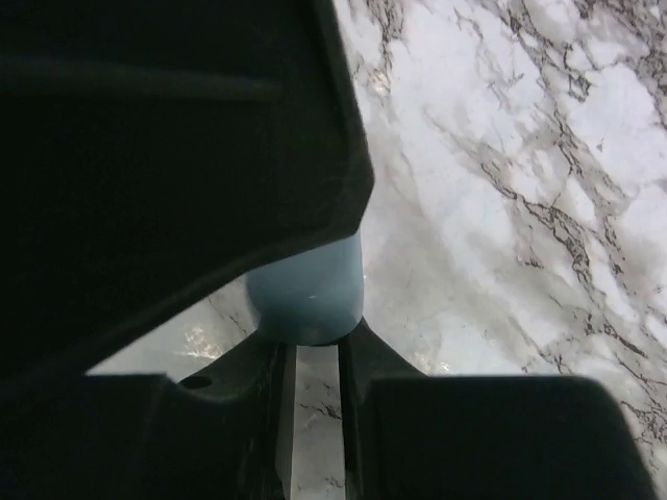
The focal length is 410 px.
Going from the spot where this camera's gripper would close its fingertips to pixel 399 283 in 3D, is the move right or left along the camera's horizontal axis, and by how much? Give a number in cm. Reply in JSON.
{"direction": "right", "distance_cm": 3.3}

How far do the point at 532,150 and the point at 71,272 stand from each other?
0.187m

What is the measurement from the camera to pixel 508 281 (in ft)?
0.565

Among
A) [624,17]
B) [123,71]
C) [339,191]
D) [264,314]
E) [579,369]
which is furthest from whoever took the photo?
[624,17]

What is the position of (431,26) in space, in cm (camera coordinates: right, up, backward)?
(4.4, 10.5, -18.9)

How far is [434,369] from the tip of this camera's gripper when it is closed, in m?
0.057

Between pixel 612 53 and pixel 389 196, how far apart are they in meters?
0.125

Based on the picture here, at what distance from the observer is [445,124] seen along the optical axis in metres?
0.182

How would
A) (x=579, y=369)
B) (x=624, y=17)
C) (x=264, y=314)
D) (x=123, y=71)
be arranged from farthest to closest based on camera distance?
(x=624, y=17) > (x=579, y=369) > (x=264, y=314) > (x=123, y=71)

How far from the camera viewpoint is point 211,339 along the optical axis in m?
0.168

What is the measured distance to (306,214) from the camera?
0.205 feet

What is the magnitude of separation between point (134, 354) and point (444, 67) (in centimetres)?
18.4

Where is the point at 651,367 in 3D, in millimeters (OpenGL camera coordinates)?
(131, -48, -168)

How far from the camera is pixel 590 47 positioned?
18.8 cm

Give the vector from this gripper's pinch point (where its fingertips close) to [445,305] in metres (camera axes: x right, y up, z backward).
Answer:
(0.052, -0.003, -0.022)

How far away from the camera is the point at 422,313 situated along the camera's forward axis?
0.170m

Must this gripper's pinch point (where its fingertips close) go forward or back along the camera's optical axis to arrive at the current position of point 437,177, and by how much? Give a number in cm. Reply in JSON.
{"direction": "forward", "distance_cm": 2.9}

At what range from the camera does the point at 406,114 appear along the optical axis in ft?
0.599

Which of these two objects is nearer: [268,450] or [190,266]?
[190,266]

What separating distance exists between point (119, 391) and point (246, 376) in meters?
0.047

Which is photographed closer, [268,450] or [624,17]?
[268,450]

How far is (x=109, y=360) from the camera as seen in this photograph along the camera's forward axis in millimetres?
167

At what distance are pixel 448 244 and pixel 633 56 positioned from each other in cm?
12.5

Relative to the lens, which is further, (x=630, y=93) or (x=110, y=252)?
(x=630, y=93)

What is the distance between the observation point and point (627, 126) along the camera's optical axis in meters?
0.182

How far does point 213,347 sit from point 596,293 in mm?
162

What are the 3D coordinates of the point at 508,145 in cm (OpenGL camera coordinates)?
(7.6, 4.7, -18.1)
